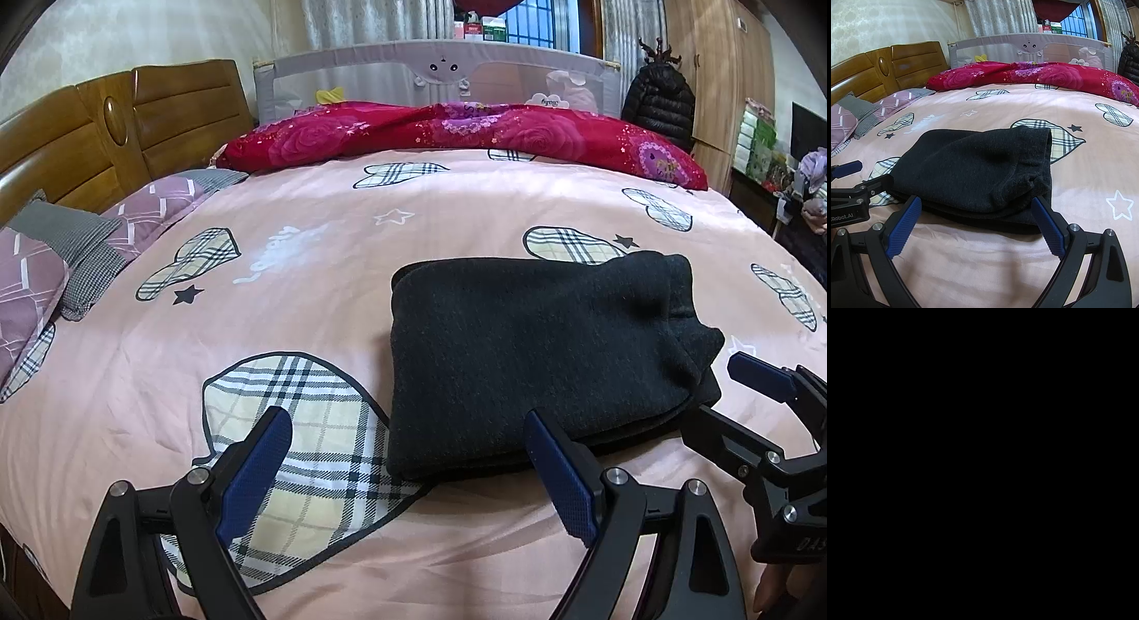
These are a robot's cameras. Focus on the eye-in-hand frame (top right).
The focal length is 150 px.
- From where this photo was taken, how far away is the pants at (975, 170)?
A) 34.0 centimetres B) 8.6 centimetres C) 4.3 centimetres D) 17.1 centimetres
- D
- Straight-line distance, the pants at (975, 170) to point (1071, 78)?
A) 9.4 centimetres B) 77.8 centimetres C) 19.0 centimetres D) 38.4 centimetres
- B
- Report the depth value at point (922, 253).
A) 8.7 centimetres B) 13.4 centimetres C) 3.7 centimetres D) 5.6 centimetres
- B
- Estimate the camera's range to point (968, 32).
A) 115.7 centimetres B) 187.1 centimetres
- B
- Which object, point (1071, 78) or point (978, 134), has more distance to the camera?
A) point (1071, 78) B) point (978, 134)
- A
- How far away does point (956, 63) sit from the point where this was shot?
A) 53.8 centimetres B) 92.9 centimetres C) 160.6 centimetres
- C
